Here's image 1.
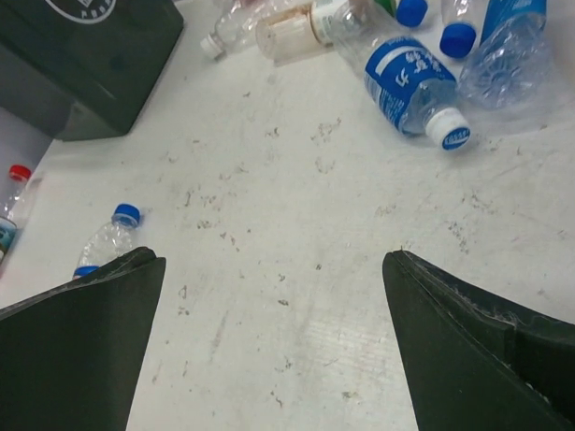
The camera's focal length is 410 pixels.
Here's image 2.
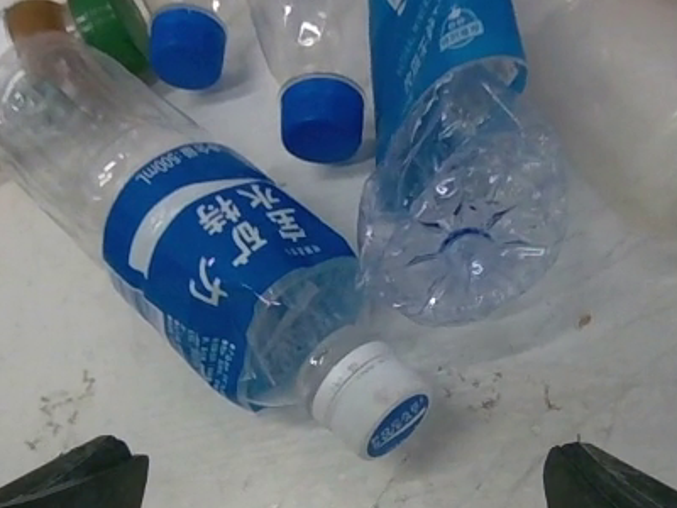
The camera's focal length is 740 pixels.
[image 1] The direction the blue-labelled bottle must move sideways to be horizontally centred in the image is left.
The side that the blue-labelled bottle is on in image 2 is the left.
